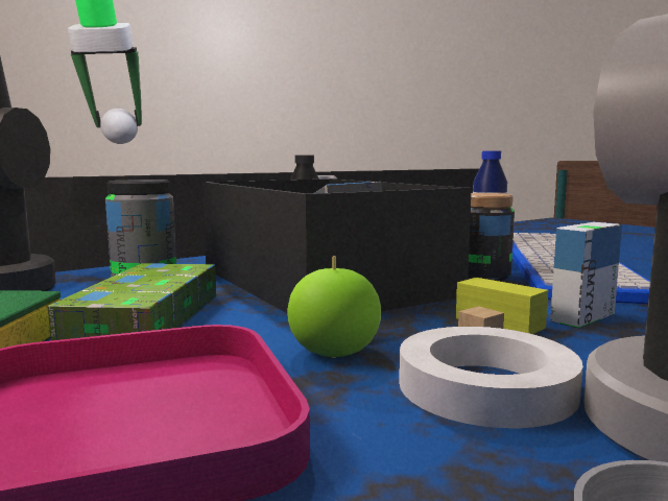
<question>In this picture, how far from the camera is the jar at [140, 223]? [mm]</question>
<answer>approx. 621 mm</answer>
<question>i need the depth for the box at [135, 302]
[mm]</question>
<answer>approx. 450 mm</answer>
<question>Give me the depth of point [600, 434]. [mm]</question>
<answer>approx. 308 mm</answer>
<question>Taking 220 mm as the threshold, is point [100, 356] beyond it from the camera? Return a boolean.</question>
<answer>true</answer>
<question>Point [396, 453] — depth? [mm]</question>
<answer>approx. 289 mm</answer>
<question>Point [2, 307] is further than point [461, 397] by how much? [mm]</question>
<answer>approx. 118 mm</answer>
